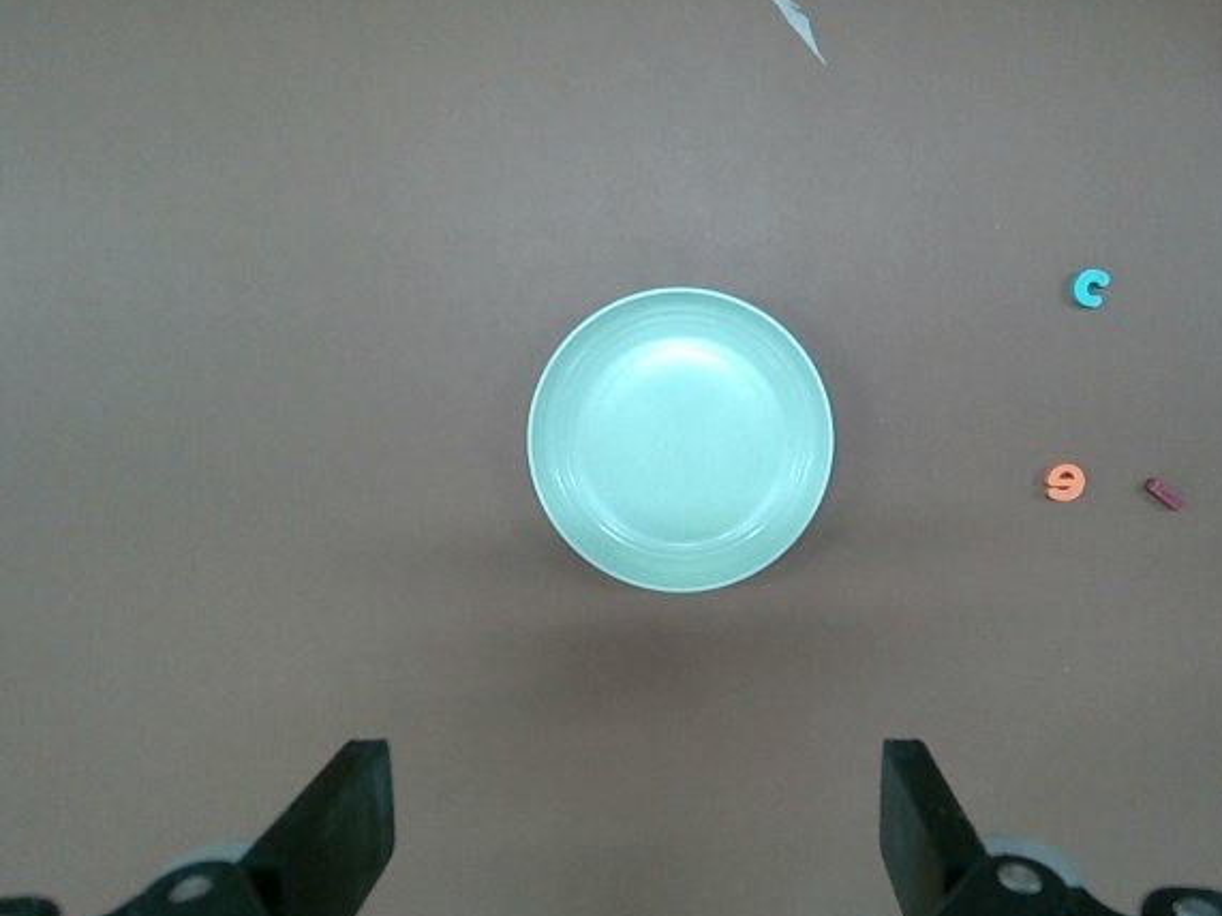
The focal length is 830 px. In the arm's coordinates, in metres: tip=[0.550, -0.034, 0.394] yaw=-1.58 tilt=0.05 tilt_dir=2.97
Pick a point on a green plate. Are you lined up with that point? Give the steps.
Green plate: at (681, 414)
Where the gripper would land: (681, 456)
Gap right in the image ~ 0.001 m
Gap up in the image ~ 0.028 m
Image right, in the arm's axes = (cos(yaw), sin(yaw)) = (cos(-1.58), sin(-1.58)) = (-0.009, -1.000)
Image up, in the arm's axes = (-sin(yaw), cos(yaw)) = (1.000, -0.009)
Move = gap right * image right + gap up * image up = 0.001 * (-0.009, -1.000) + 0.028 * (1.000, -0.009) = (0.028, -0.001) m
Target = tip + move = (0.550, -0.034) + (0.028, -0.001) = (0.578, -0.035) m
Distance to move = sqrt(0.028**2 + (-0.001)**2) = 0.028 m
Lined up (within 0.02 m)? 0.028 >= 0.02, so no
